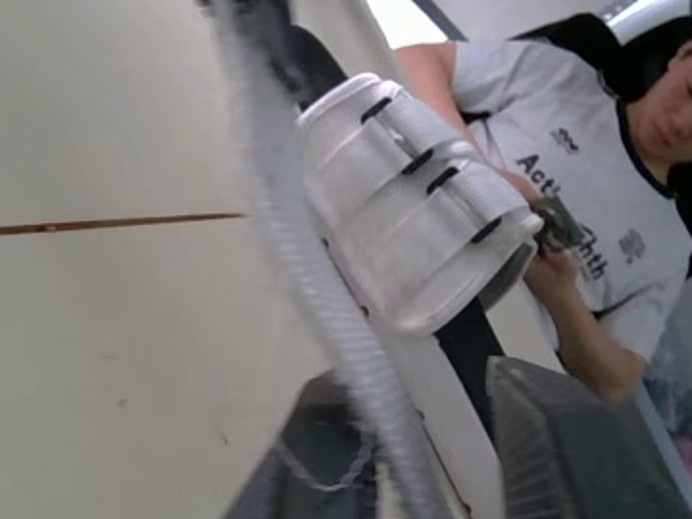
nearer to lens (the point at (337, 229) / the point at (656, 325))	The point at (337, 229).
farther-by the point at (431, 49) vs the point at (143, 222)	0.876 metres.
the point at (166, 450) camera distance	0.184 metres.
